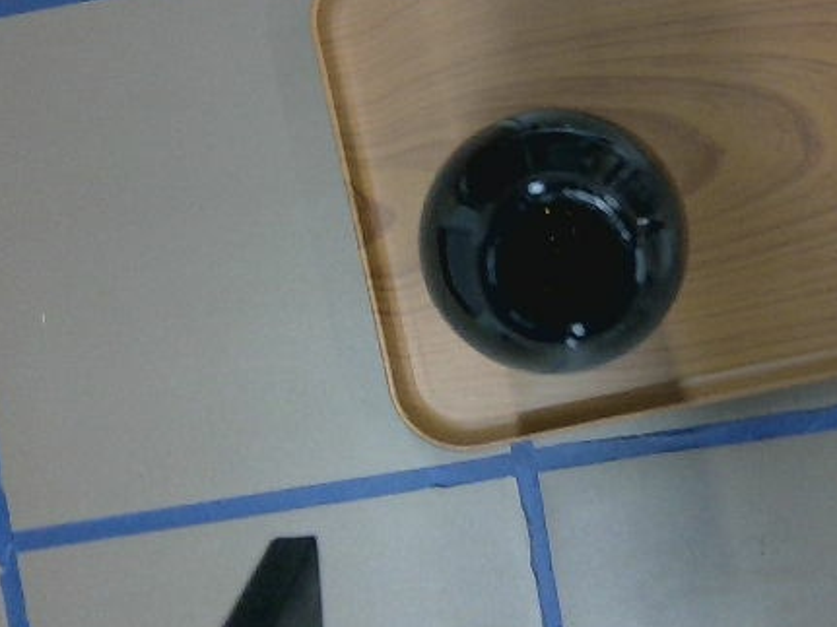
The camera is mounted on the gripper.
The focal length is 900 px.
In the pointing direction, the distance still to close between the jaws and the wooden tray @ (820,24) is 9.6 inches.
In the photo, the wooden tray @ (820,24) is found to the right of the gripper.
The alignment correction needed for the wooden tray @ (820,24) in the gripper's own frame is 4.7 inches right and 4.8 inches up.
